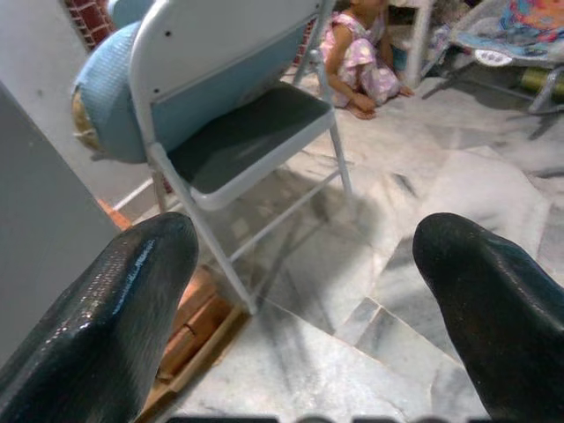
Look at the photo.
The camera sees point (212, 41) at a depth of 50 centimetres.
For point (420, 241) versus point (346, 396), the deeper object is point (346, 396).
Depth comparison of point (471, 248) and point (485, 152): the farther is point (485, 152).
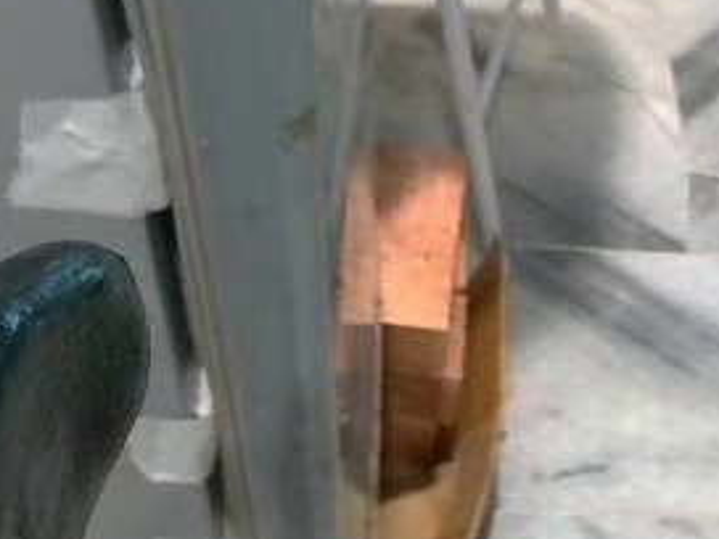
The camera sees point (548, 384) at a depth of 103 centimetres.
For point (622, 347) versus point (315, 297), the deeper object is point (622, 347).
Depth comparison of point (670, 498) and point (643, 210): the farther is point (643, 210).
